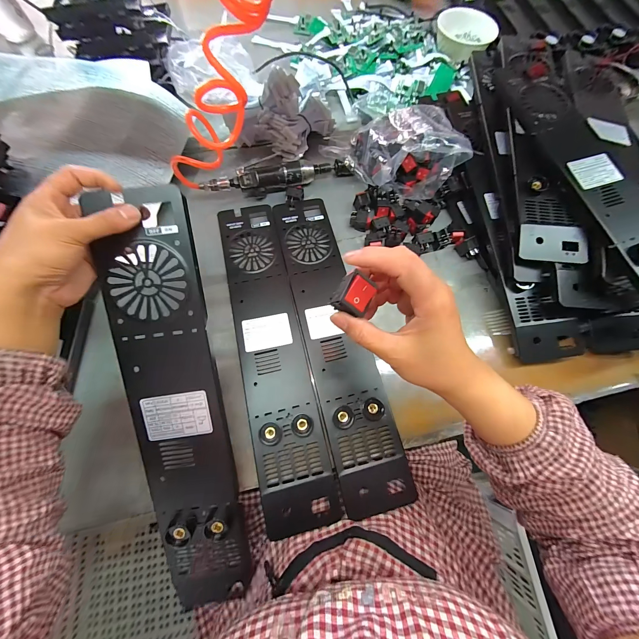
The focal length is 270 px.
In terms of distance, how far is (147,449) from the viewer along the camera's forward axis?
309 mm

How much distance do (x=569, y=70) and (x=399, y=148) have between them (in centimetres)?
47.7

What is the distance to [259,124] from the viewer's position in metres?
0.534

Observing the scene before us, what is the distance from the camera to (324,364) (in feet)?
1.335

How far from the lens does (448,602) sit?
21.6cm

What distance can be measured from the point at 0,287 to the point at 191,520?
1.003 feet

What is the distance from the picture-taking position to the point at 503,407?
22.4cm

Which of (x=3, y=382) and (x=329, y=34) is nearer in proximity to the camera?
(x=3, y=382)

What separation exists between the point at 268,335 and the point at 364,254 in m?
0.263

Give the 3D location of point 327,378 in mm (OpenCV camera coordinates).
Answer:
(11, 87, 402)

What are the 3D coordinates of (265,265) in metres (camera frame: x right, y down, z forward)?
(-0.091, -0.091, 0.461)

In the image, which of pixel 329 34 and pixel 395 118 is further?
pixel 329 34

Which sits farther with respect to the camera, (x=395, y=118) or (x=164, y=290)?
(x=395, y=118)

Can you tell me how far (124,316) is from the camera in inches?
11.12

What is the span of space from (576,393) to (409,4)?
3.629 feet

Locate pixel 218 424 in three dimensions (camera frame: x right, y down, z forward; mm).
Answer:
(-114, 119, 310)

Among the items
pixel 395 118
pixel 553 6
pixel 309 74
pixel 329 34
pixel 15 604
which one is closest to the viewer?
pixel 15 604

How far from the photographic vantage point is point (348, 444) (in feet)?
1.223

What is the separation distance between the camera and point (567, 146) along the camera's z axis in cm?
43.5

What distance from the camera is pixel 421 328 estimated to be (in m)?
0.205

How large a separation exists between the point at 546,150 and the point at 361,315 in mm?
471

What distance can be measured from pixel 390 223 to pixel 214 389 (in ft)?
1.294

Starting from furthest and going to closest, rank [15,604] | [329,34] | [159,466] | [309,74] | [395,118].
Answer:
1. [329,34]
2. [309,74]
3. [395,118]
4. [159,466]
5. [15,604]
